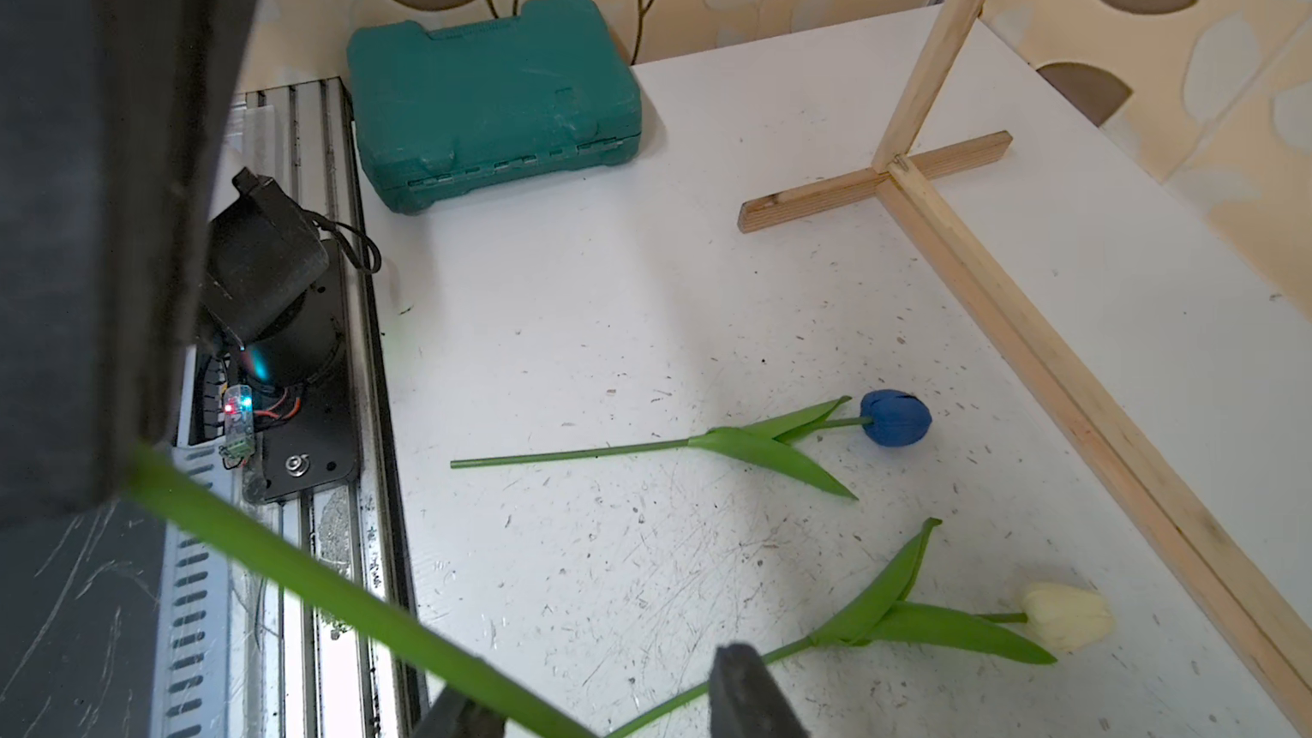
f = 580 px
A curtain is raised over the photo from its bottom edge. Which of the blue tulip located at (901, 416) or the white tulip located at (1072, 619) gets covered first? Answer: the white tulip
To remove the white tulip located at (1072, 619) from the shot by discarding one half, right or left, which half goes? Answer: right
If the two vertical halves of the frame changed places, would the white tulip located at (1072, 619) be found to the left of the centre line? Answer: yes
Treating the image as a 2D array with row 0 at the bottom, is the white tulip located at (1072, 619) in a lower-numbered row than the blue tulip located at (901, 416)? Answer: yes
